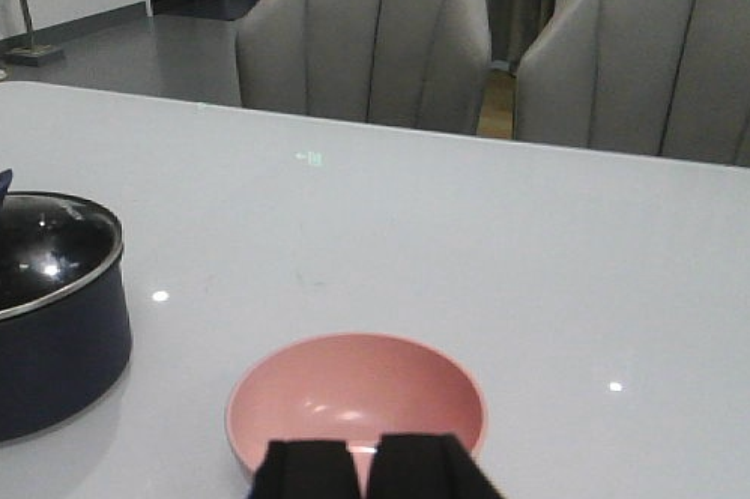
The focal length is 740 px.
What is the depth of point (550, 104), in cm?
120.7
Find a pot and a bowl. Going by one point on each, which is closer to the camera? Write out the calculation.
Pot: pixel (0, 322), depth ≈ 39.6 cm
Bowl: pixel (338, 387), depth ≈ 43.8 cm
Depths: 39.6 < 43.8
Closer: pot
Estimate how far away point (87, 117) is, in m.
0.96
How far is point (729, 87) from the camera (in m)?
1.17
